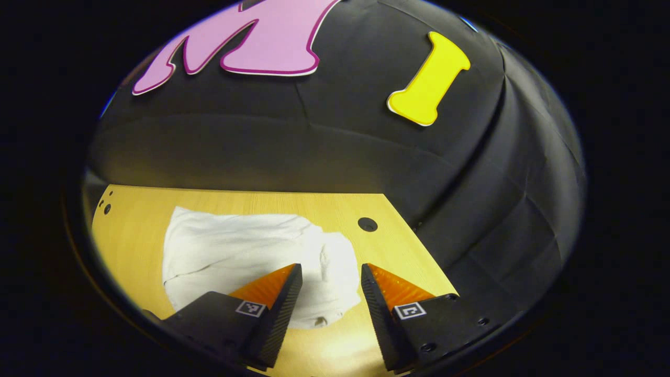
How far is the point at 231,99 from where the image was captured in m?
0.18

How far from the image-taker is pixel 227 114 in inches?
7.66

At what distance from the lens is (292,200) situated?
39.7cm

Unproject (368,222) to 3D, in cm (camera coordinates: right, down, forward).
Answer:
(8.2, 8.6, 41.0)

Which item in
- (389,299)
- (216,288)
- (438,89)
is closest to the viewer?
(389,299)

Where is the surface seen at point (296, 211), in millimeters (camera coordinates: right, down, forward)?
(-90, 51, 372)

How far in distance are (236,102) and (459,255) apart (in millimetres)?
890

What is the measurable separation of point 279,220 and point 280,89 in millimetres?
277

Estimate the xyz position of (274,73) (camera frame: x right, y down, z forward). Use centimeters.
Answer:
(-8.4, -18.7, 16.4)

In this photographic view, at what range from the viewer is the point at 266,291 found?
0.262ft

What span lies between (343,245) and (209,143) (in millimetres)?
337

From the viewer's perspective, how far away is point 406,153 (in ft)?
1.25

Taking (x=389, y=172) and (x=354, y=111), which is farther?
(x=389, y=172)

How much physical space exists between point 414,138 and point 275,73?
329 mm

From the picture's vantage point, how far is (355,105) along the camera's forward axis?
0.821 ft

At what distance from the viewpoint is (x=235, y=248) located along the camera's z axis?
9.47 inches

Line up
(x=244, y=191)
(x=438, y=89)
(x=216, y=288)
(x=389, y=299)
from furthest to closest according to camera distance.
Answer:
(x=244, y=191) → (x=438, y=89) → (x=216, y=288) → (x=389, y=299)

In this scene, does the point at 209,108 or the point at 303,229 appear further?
the point at 303,229

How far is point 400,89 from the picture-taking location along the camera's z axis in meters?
0.24

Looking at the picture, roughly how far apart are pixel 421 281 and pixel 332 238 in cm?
24.0

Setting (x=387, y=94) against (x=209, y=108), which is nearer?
(x=209, y=108)

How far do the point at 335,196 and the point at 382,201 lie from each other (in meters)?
0.15

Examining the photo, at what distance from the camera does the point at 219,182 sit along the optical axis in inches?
11.81
